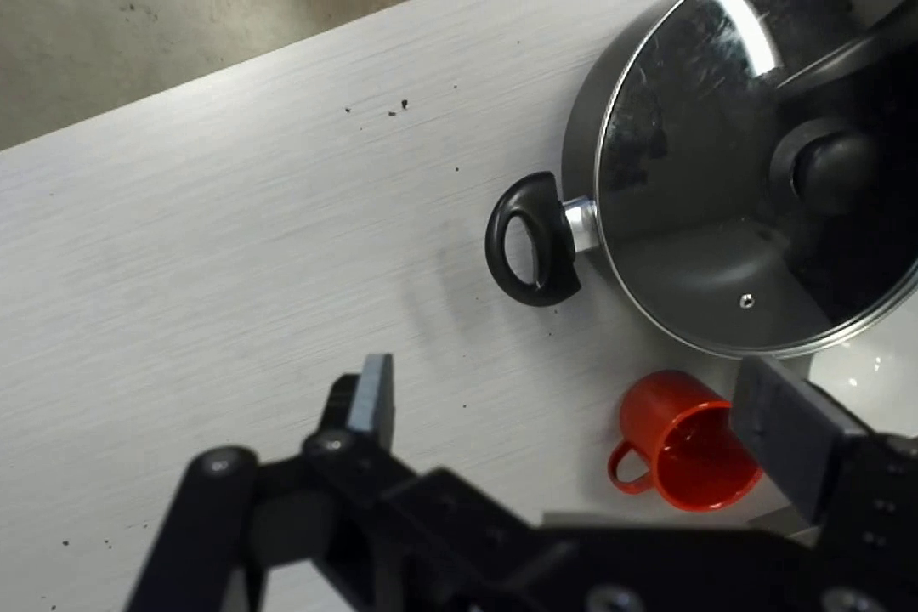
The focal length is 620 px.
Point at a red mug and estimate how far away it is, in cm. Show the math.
Location: (702, 473)
Edges: (672, 504), (706, 387)
Span in pixels = √((706 − 672)² + (504 − 387)²) = 122 px
Physical span ≈ 10.2 cm
Distance = focal length × physical span ÷ span in pixels = 620 × 10.2 ÷ 122 = 51.8 cm
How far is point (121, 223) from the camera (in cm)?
45.9
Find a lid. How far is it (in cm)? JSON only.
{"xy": [789, 150], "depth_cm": 35.6}
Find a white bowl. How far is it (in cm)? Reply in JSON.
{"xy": [895, 372], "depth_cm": 52.6}
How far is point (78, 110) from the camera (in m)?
1.25
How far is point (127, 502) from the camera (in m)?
0.52
